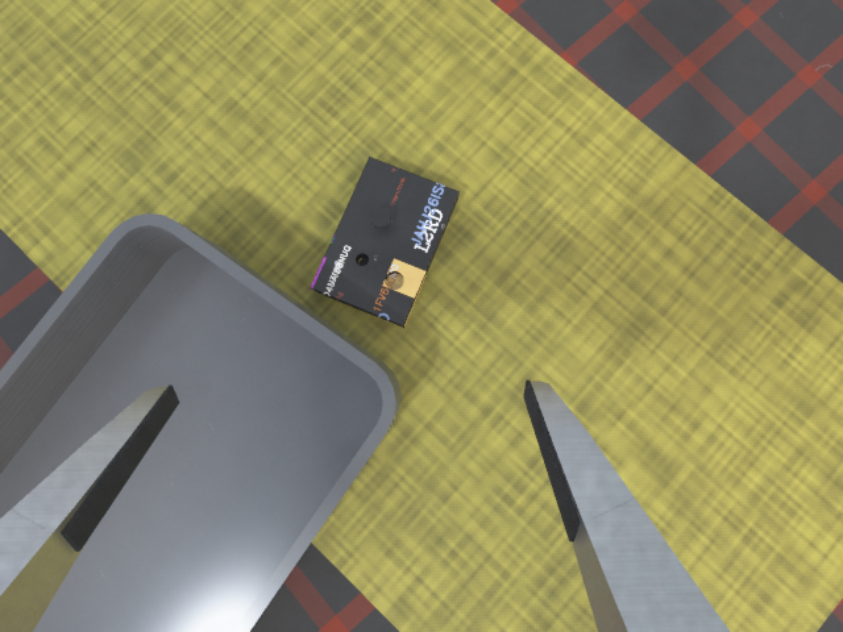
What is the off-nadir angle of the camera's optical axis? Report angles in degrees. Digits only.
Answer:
7
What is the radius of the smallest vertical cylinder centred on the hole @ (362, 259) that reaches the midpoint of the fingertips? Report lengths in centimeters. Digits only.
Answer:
6
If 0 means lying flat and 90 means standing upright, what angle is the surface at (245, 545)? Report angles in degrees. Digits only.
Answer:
0
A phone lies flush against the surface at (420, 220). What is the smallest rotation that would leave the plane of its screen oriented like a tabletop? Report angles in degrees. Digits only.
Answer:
0
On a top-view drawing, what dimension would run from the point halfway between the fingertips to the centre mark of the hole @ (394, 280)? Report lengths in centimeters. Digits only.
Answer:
5
